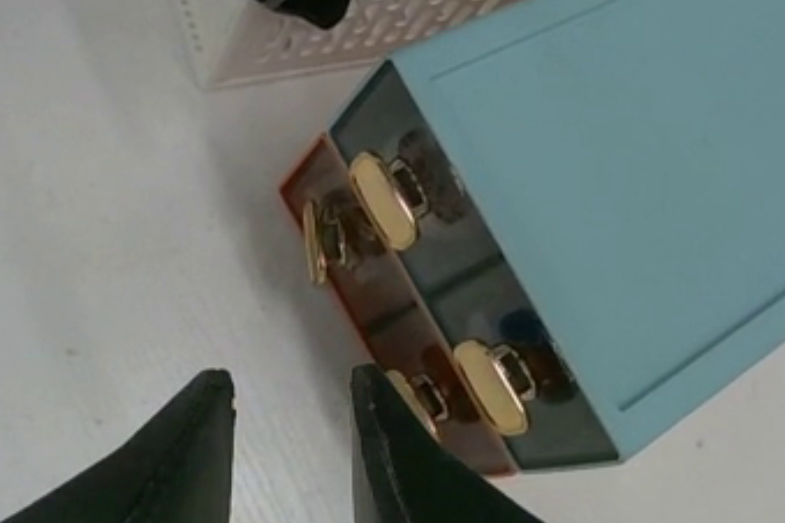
Is the teal drawer box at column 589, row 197 located on the left relative to the gripper in this image? (Y/N)
Answer: N.
Looking at this photo, what's the depth of the teal drawer box? Tell me briefly.
Answer: Roughly 33.1 centimeters.
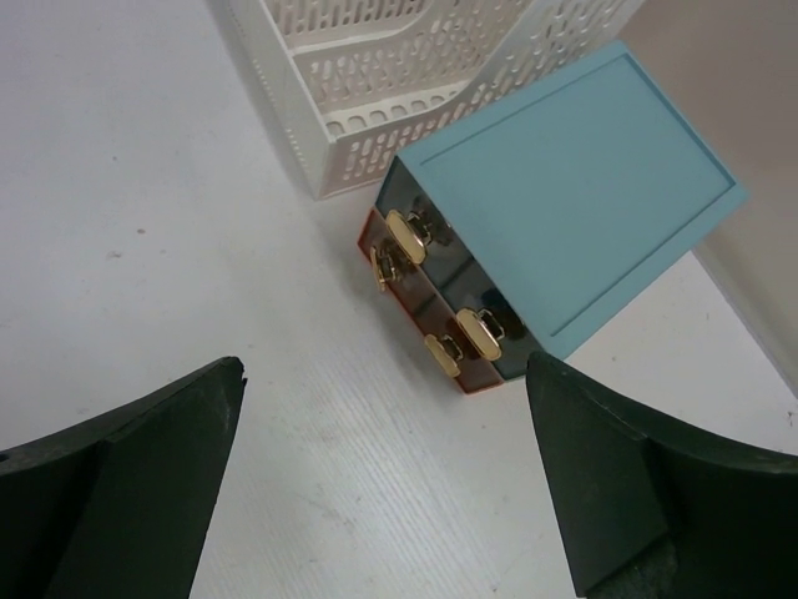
Is the teal drawer box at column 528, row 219 located on the left relative to the gripper in this image? (Y/N)
Answer: N.
Looking at this photo, what's the depth of the teal drawer box? Tell me briefly.
Answer: Roughly 31.4 centimeters.
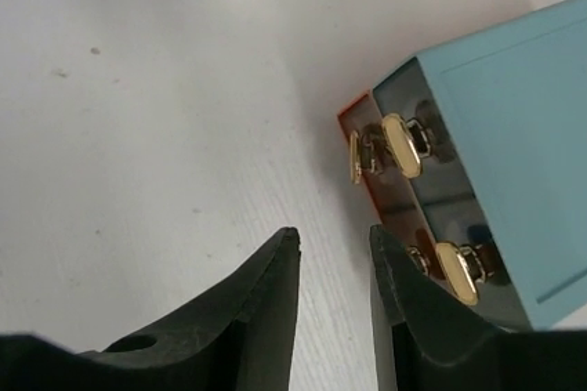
Is the teal drawer box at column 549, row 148 located on the left relative to the gripper in this image? (Y/N)
Answer: N.
Looking at this photo, what's the depth of the teal drawer box? Tell me briefly.
Answer: Roughly 30.5 centimeters.
